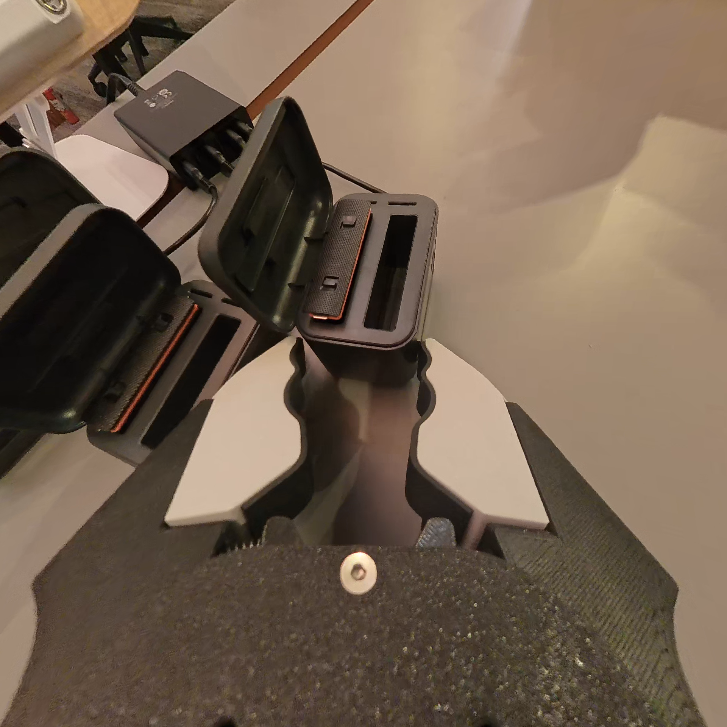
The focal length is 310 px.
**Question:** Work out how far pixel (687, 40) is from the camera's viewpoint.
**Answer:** 214 mm.

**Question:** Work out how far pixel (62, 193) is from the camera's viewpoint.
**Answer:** 135 mm.

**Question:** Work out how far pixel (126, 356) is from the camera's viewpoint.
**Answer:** 119 mm.

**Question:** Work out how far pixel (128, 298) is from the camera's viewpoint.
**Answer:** 120 mm.

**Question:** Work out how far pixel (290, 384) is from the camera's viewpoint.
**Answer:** 97 mm.

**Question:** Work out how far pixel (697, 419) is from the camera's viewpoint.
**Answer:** 128 mm.

